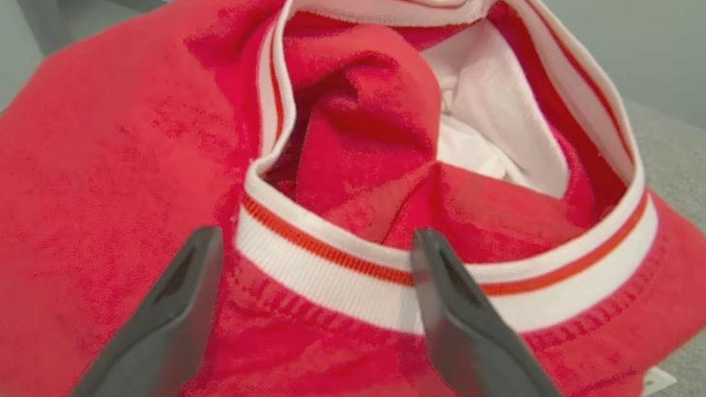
Q1. By what amount is the bunched red-and-white jersey at (x=92, y=206) deeper than the spot at (x=53, y=379)?
A1. Around 2.1 centimetres deeper.

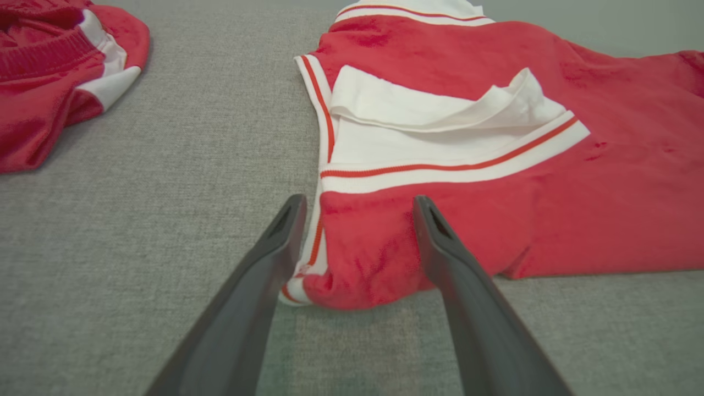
Q2. By what amount is the spot at (x=232, y=93) deeper than the spot at (x=116, y=154)?
A2. Around 3.4 centimetres deeper.

